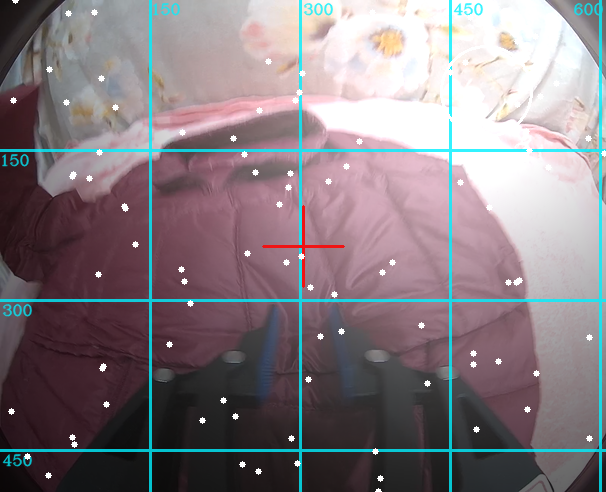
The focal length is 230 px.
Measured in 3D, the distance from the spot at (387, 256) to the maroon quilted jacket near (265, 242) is 0.083 metres.
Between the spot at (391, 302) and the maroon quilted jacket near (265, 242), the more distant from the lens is the maroon quilted jacket near (265, 242).
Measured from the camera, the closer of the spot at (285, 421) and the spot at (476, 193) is the spot at (285, 421).
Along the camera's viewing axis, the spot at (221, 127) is 0.260 metres out.
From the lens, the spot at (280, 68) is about 0.335 metres away.
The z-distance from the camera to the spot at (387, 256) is 0.141 metres.
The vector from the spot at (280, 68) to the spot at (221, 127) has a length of 0.205 metres.
